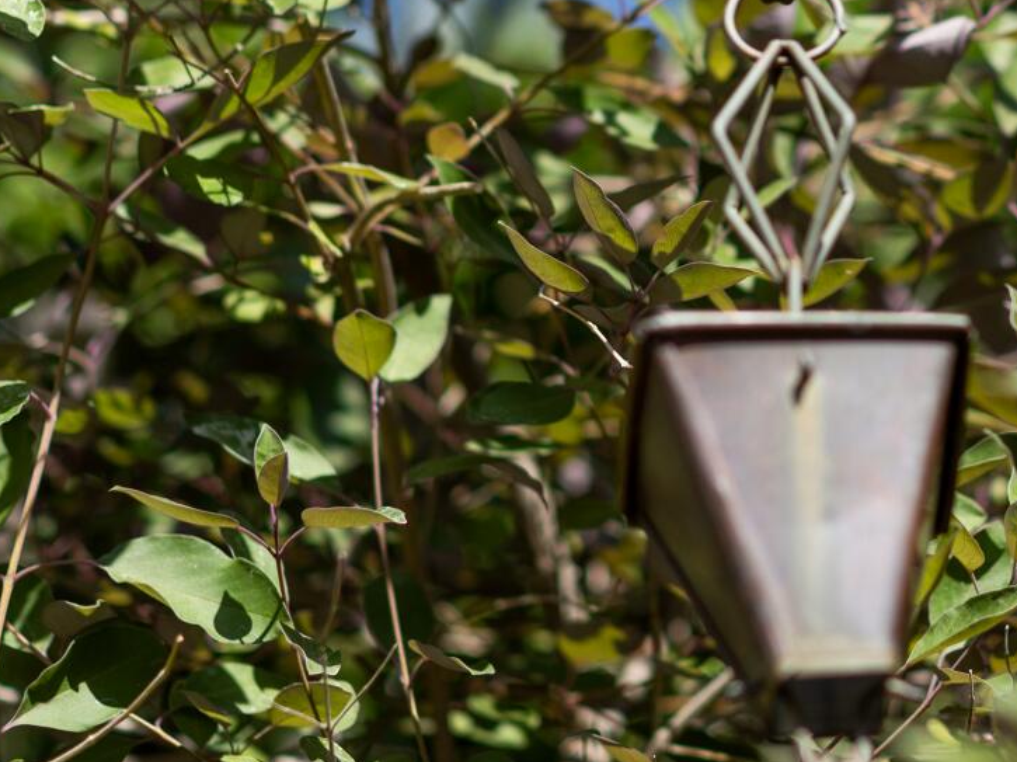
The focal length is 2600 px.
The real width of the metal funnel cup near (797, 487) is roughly 7.2 centimetres.
